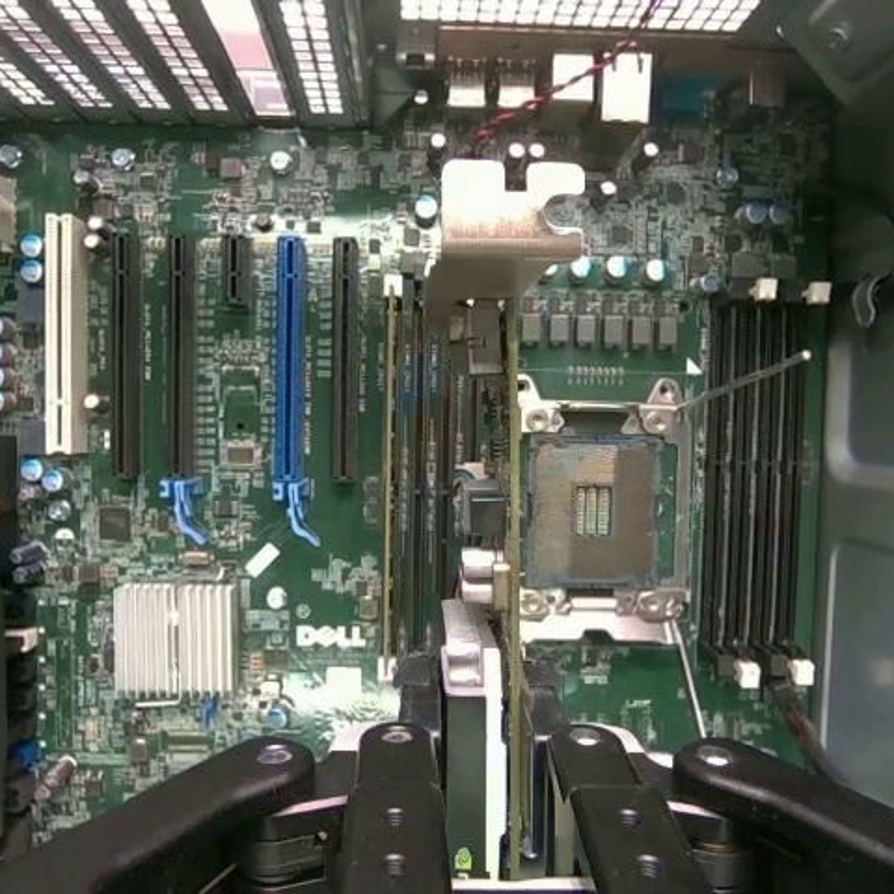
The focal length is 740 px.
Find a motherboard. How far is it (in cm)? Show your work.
Position in the image: (269, 460)
Opposite edges: (23, 484), (817, 444)
Size in the image = sqrt((817 - 23)^2 + (484 - 444)^2) = 795 px
Real size: about 30.5 cm
Distance from the camera = focal length * real size / size in the image = 740 * 30.5 / 795 = 28.4 cm
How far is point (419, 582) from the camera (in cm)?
27.9
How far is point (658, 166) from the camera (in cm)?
28.0
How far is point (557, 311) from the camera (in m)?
0.279
